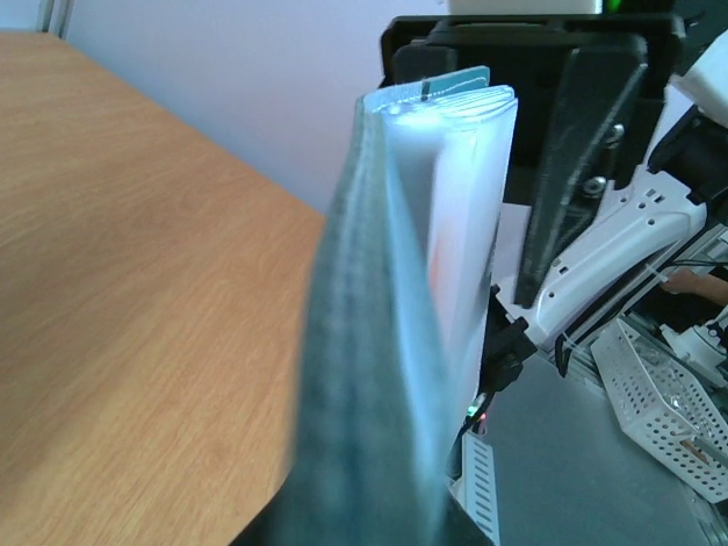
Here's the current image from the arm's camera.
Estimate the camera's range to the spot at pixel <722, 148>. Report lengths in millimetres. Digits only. 400
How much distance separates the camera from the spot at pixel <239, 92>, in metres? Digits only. 0.713
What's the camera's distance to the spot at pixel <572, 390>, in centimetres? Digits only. 76.5
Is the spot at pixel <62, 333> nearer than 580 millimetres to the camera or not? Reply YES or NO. YES
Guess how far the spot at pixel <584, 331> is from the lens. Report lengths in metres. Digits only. 0.799
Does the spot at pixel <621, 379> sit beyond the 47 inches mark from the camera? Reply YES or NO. NO
